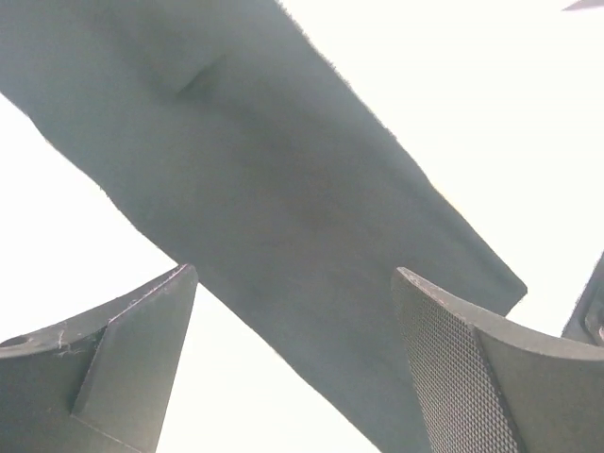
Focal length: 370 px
the black t-shirt seen at (283, 217) camera depth: 0.313 m
the point at (564, 18) depth: 0.497 m
range to the point at (403, 231): 0.364 m
the point at (444, 211) camera distance: 0.388 m
the point at (153, 369) camera depth: 0.109 m
the black t-shirt seen at (283, 217) to the point at (438, 320) dist: 0.219 m
